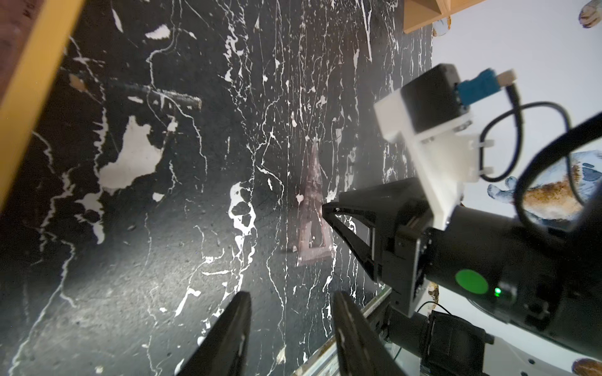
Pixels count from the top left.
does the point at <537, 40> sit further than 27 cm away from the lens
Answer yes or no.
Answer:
yes
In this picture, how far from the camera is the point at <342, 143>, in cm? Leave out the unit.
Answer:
27
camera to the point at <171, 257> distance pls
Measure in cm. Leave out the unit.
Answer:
14
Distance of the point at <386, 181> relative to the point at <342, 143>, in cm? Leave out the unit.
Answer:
15
